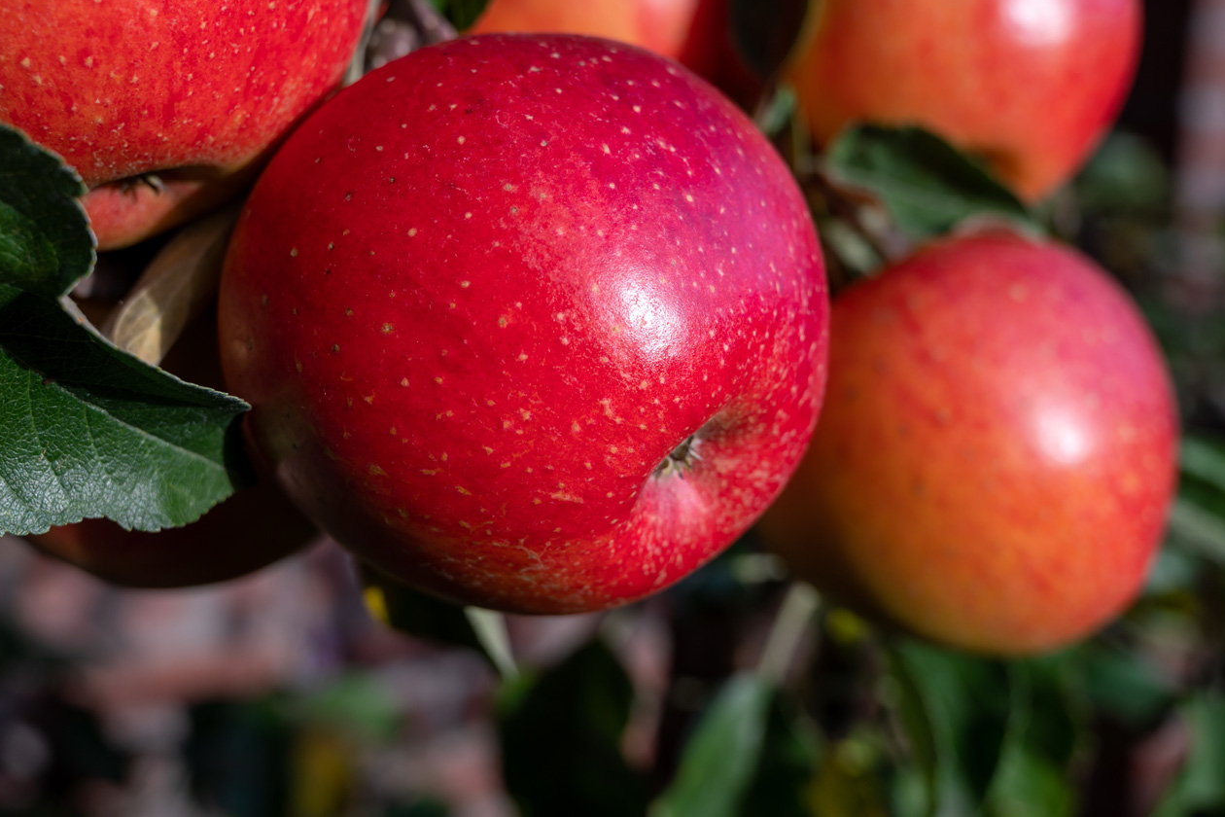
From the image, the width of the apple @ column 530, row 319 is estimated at 76 mm.
